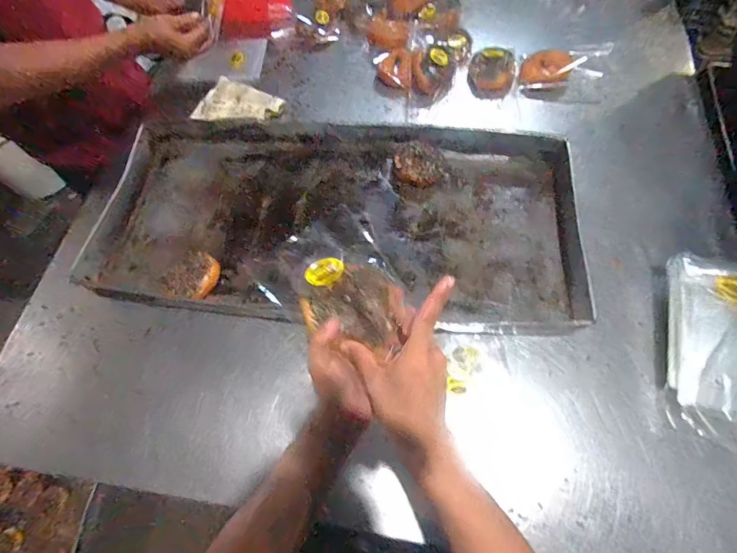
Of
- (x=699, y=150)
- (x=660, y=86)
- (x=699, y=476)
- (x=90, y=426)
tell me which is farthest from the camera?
(x=660, y=86)

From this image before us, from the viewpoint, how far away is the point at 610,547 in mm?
488

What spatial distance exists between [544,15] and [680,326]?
833mm

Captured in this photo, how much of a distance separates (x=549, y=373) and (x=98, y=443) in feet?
2.258

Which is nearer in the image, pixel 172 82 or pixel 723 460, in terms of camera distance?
pixel 723 460

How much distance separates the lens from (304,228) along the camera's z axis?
2.305 feet

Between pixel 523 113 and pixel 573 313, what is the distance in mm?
445

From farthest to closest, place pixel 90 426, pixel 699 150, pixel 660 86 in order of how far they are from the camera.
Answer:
pixel 660 86 > pixel 699 150 > pixel 90 426

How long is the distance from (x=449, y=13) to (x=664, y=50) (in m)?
0.494

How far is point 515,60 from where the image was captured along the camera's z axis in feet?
2.734

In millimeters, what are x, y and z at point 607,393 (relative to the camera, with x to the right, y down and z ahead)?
(351, 171, 560)

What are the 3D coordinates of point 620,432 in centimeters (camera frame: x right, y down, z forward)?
(35.5, 21.9, 53.8)

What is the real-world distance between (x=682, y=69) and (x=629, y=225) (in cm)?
45.2

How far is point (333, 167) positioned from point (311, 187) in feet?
0.185

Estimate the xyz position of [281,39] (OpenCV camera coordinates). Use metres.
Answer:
(-0.214, -0.583, 0.940)

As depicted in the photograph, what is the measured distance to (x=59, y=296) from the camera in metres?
0.667

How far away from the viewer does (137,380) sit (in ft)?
2.015

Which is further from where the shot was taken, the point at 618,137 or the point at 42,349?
the point at 618,137

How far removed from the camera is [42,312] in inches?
26.59

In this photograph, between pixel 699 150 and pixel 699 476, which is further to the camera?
pixel 699 150

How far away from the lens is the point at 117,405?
0.601 meters

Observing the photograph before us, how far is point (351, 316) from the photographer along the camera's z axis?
1.191 feet

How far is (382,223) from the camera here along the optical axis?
67.4 centimetres
